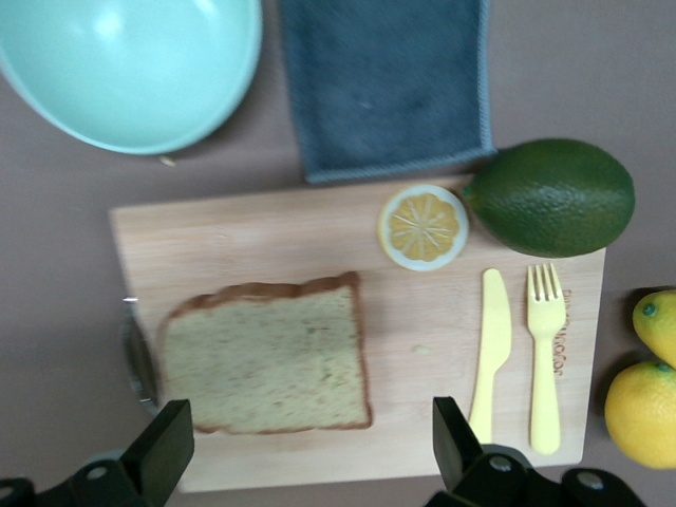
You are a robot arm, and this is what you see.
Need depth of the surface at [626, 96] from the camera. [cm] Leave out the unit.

26.0

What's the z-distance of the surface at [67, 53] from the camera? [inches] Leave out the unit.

9.0

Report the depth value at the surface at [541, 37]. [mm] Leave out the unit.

250

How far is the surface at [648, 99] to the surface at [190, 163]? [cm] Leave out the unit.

30.0

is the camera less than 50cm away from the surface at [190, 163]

yes

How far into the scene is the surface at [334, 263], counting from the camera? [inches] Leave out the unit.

11.0

